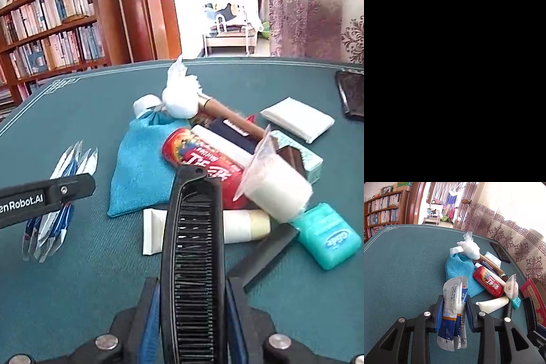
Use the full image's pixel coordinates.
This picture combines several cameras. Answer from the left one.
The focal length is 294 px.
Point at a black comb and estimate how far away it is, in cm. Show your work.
Location: (194, 267)
Endpoints: (160, 272), (225, 270)
Apparent size = √((225 − 160)² + (272 − 270)²) = 65 px
True size ≈ 2.6 cm
Depth = focal length × true size ÷ apparent size = 294 × 2.6 ÷ 65 = 11.8 cm
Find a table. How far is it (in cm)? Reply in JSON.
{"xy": [82, 315], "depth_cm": 19.8}
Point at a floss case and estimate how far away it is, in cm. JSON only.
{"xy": [328, 234], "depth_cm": 20.0}
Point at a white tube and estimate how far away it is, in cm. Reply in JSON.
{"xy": [241, 225], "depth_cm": 21.4}
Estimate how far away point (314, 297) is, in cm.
18.5
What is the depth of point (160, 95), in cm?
43.5
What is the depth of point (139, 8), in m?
1.283
